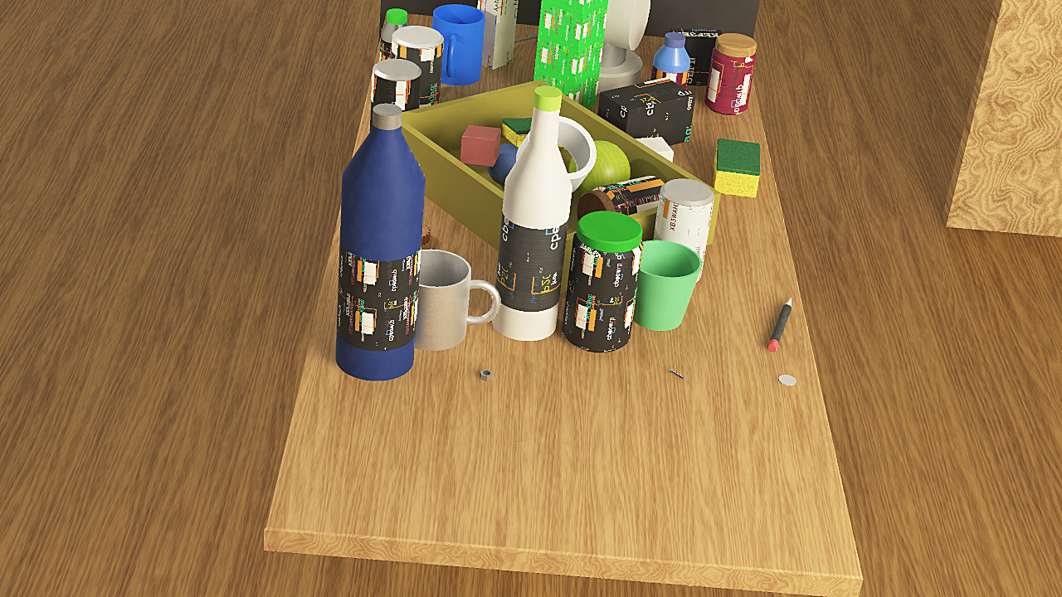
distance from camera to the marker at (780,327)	205 cm
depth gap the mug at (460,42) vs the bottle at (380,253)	72 cm
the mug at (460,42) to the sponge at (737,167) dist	48 cm
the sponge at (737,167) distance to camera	233 cm
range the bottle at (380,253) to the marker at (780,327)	52 cm
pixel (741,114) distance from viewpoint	257 cm
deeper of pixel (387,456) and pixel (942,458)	pixel (942,458)
